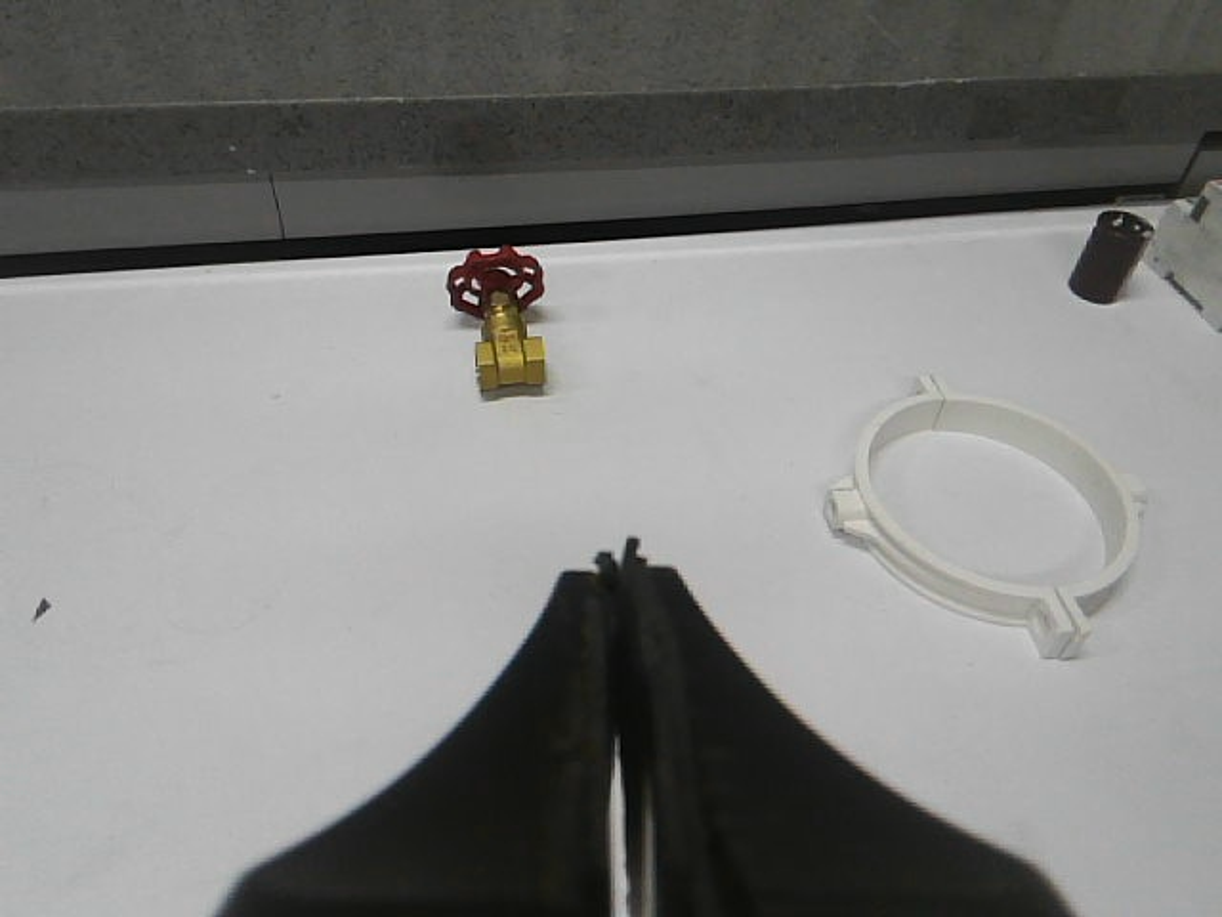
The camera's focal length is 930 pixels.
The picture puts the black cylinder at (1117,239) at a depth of 0.53 m.
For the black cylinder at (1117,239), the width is 0.03 m.
